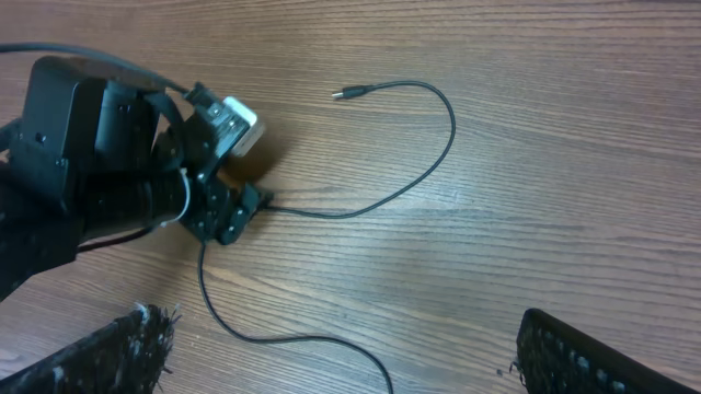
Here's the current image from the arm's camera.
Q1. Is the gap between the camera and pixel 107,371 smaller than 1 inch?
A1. No

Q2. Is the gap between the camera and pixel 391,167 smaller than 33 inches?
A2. Yes

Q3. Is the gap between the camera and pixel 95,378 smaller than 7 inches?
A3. Yes

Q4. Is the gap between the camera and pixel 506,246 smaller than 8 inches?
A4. No

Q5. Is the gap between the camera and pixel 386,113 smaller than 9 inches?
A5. No

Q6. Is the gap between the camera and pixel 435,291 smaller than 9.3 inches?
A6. No

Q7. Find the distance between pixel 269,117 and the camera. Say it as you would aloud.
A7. Seventeen inches

